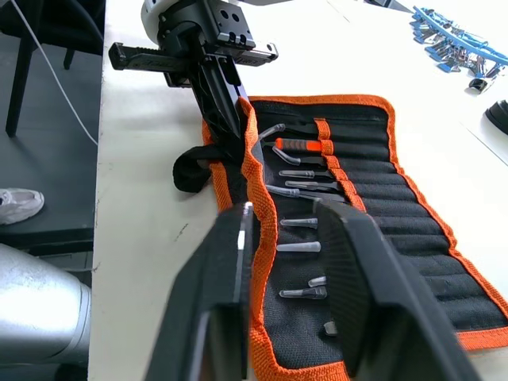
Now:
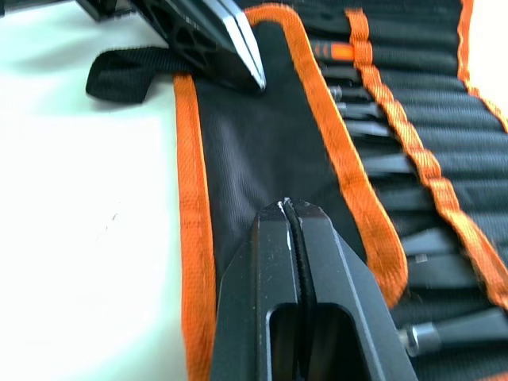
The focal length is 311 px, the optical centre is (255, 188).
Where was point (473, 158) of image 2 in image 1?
[403, 235]
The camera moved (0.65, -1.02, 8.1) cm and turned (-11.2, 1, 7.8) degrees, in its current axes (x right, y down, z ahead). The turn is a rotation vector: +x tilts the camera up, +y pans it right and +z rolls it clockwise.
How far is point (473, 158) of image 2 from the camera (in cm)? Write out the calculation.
Match in image 1: (403, 235)
Lens distortion: small
Without the rotation = (403, 235) rotated by (11.2, -1, -7.8) degrees = (397, 154)
Shift in x = 397 - 473 = -76 px
Pixels from centre = 397 - 255 = 142 px
Depth = (focal length * move right - pixels from centre * move ahead) / shift = (311 * 0.65 - 142 * 8.1) / (-76) = (202.15 - 1150.2) / (-76) = -948.05 / (-76) = 12.5 cm
